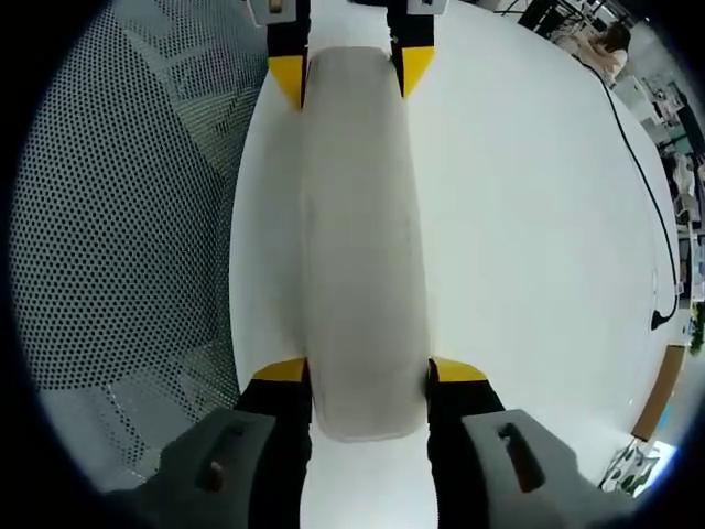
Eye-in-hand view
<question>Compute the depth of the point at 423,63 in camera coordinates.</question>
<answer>9.8 cm</answer>
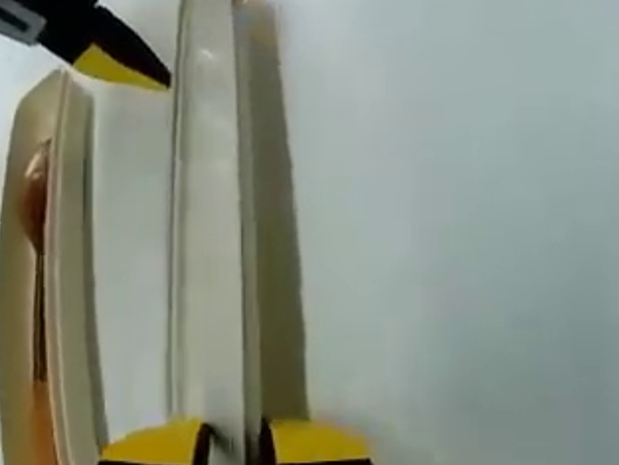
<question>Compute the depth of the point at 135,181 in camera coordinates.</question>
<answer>17.6 cm</answer>
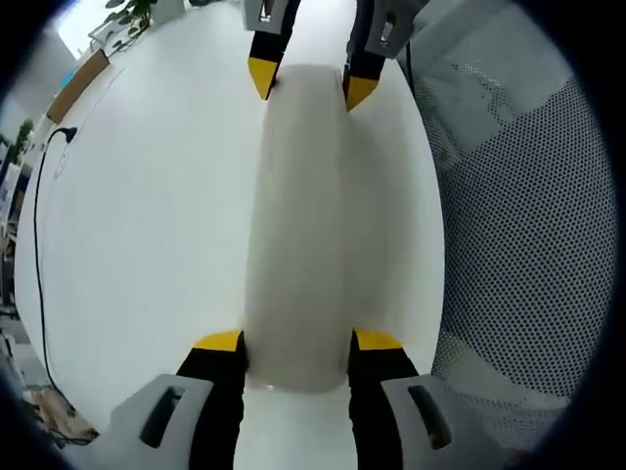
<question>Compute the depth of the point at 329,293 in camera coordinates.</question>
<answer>9.0 cm</answer>
